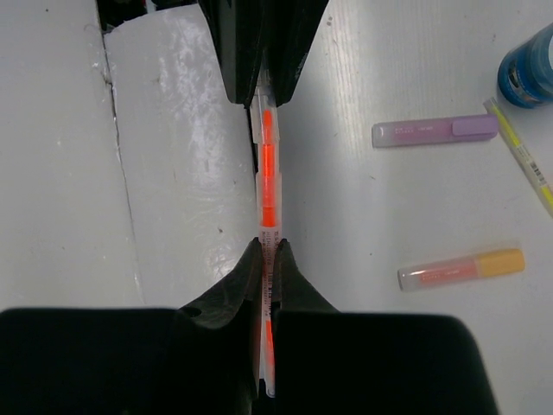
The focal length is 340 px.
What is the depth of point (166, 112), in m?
0.361
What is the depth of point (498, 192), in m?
0.338
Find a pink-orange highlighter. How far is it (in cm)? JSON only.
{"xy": [505, 261], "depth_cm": 32.8}
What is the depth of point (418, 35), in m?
0.333
